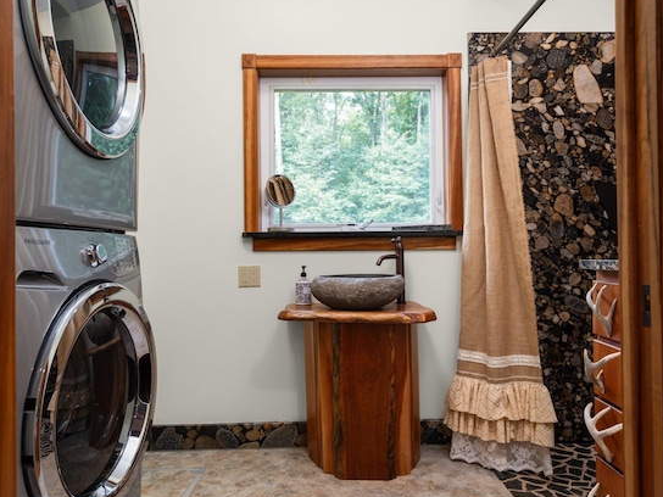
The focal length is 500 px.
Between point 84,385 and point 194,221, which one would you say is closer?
point 84,385

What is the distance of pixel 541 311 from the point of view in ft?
7.97

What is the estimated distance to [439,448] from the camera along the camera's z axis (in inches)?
93.4

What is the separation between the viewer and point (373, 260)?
8.13ft

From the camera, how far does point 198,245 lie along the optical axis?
2469 mm

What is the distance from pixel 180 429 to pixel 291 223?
3.76 feet

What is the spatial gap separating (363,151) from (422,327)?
0.96m

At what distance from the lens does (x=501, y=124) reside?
222 centimetres

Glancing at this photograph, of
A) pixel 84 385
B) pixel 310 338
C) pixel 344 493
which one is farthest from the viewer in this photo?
pixel 310 338

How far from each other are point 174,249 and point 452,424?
1.55 meters

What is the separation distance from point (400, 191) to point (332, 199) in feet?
1.18

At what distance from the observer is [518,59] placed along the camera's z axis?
2.45 m

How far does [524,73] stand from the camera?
2.45 meters

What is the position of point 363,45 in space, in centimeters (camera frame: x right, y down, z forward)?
(16, -101, 247)

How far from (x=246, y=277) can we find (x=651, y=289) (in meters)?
2.02

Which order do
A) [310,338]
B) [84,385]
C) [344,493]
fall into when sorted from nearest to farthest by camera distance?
[84,385] → [344,493] → [310,338]

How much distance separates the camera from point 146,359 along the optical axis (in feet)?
4.47

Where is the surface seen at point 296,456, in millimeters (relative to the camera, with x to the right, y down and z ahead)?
(-159, 962, 2312)

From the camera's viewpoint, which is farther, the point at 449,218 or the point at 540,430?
the point at 449,218

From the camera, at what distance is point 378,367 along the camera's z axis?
2.05 meters

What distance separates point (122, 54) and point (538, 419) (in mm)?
2003

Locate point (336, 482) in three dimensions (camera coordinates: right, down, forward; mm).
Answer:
(23, 949, 2016)
